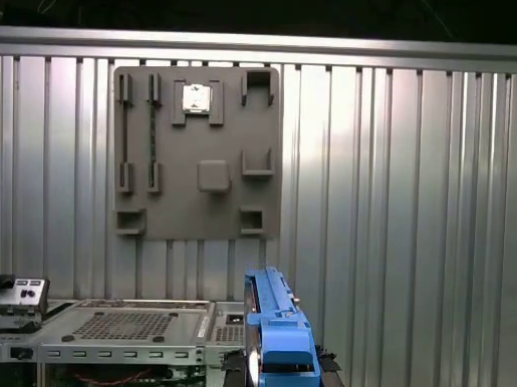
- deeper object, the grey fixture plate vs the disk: the grey fixture plate
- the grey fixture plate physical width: 8 inches
